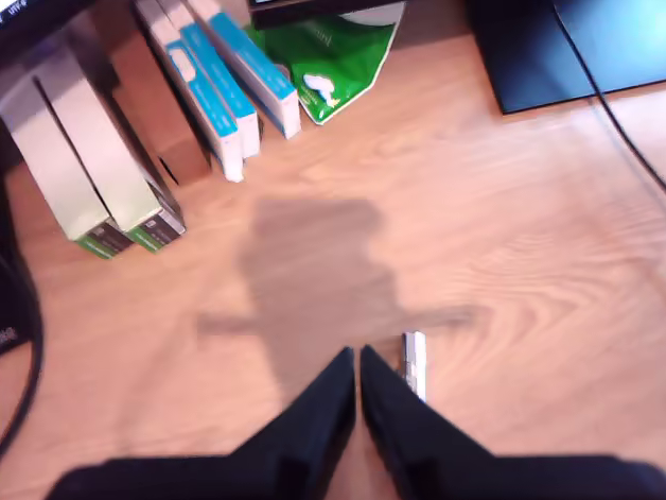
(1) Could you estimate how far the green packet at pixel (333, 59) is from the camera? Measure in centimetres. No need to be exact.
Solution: 42 centimetres
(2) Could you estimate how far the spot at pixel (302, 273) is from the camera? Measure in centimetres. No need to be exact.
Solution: 37 centimetres
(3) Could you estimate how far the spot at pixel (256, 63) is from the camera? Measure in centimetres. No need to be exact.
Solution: 37 centimetres
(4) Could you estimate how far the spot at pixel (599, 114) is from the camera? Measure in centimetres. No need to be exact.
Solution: 40 centimetres
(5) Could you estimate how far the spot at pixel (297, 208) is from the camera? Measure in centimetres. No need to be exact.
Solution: 39 centimetres
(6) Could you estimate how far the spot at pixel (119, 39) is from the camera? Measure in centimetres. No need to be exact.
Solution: 38 centimetres
